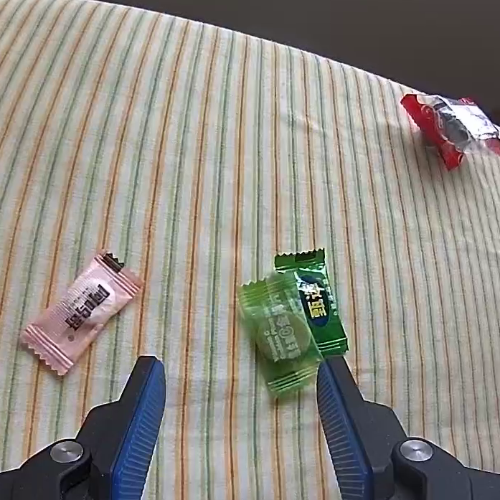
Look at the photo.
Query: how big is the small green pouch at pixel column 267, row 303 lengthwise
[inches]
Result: approximately 1.8 inches
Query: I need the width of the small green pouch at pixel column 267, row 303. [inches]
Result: approximately 0.9 inches
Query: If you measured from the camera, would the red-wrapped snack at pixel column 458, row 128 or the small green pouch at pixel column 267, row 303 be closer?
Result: the small green pouch
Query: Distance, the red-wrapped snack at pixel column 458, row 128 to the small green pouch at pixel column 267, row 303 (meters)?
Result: approximately 0.162 meters
